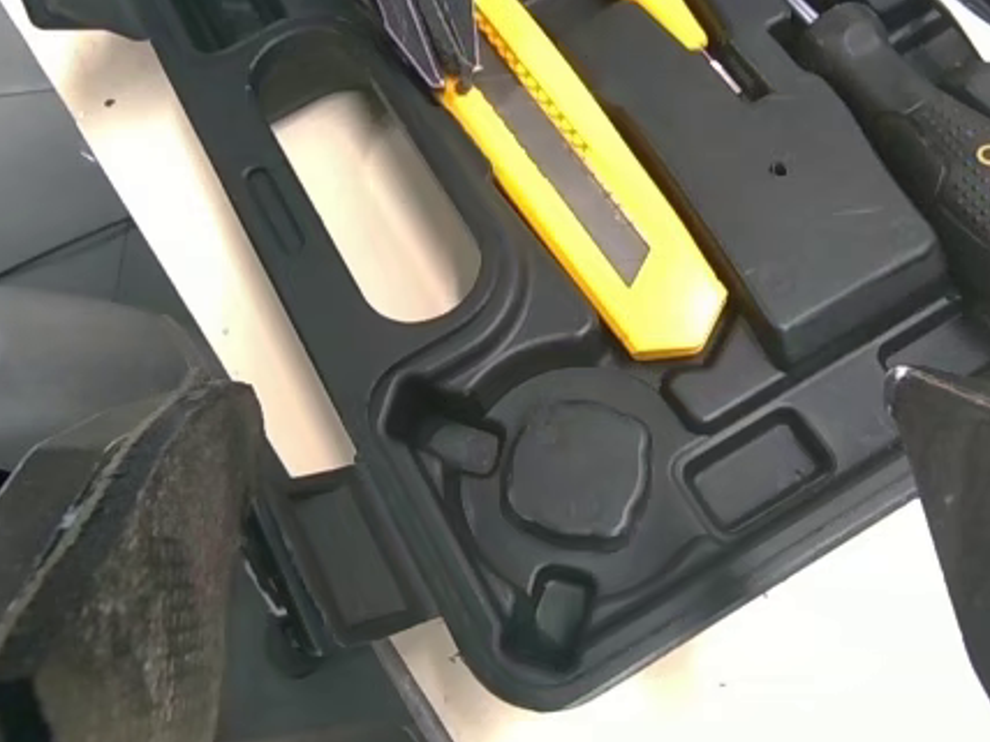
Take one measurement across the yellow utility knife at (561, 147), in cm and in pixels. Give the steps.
Physical size ≈ 2.7 cm
Endpoints: (502, 187), (608, 116)
Size in the image = √((608 − 502)² + (187 − 116)²) = 128 px
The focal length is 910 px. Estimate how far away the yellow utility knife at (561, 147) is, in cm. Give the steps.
Depth = focal length × physical size ÷ size in the image = 910 × 2.7 ÷ 128 = 19.2 cm
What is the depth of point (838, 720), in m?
0.175
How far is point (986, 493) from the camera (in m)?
0.083
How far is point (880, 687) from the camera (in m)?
0.176
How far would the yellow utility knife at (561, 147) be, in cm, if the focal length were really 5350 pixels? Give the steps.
Depth = focal length × physical size ÷ size in the image = 5350 × 2.7 ÷ 128 = 112.9 cm
